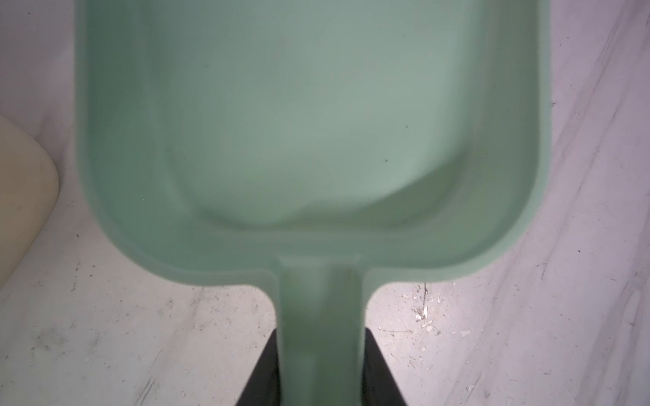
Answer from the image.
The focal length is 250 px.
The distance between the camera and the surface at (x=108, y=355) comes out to two hundred fourteen millimetres.
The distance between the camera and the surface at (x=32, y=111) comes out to two hundred eighteen millimetres.
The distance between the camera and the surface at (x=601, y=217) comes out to two hundred sixty-seven millimetres.
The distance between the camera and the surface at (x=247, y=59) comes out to ninety-nine millimetres.
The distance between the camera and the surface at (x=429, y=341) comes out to two hundred forty-two millimetres.
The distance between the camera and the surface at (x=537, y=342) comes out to two hundred fifty-two millimetres.
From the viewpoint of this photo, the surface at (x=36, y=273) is two hundred twelve millimetres away.
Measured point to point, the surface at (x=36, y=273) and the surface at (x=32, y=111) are one hundred thirty-one millimetres apart.
